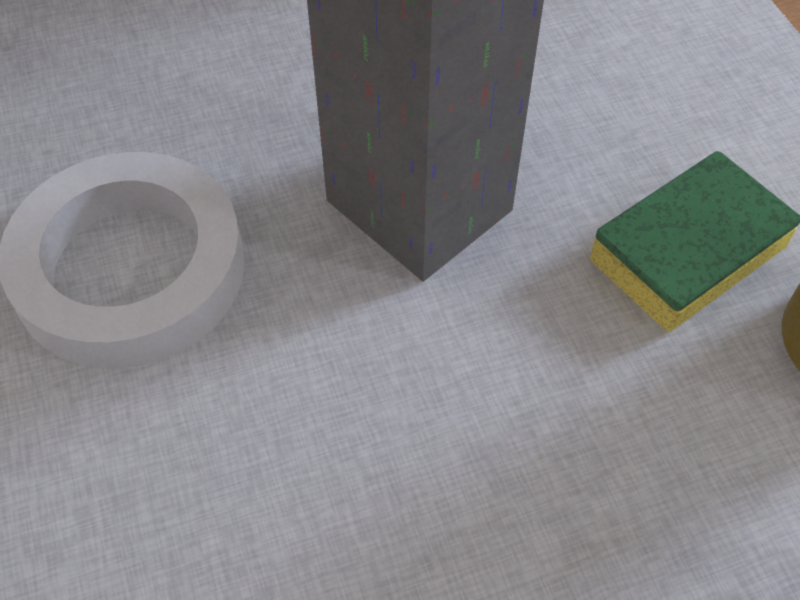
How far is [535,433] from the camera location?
0.45 meters

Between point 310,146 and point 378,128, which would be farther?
point 310,146

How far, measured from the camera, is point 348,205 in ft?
1.66

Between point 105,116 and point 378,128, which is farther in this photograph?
point 105,116

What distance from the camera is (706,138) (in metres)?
0.55

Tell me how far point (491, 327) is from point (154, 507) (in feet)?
0.58

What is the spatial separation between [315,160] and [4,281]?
0.562 feet

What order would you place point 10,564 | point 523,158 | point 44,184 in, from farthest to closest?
point 523,158 > point 44,184 > point 10,564

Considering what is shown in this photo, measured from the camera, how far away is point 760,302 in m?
0.49

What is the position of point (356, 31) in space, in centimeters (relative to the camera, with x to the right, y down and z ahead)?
(-1.7, -10.8, 40.0)

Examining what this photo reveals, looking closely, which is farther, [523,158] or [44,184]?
[523,158]

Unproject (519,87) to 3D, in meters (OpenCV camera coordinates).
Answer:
(0.053, -0.094, 0.439)

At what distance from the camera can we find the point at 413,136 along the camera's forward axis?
41.6 centimetres

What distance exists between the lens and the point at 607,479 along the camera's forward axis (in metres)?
0.44

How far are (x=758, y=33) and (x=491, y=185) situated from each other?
0.23m

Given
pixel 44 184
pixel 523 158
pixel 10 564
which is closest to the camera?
pixel 10 564

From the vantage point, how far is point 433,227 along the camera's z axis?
46.5cm

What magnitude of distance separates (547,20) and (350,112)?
0.21 metres

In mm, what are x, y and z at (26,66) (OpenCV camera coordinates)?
(-218, -136, 581)

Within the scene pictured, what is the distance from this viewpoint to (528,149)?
0.55 meters

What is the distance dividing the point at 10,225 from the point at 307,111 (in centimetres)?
17.2

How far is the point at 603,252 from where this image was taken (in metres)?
0.49

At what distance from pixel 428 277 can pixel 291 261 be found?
0.229 ft
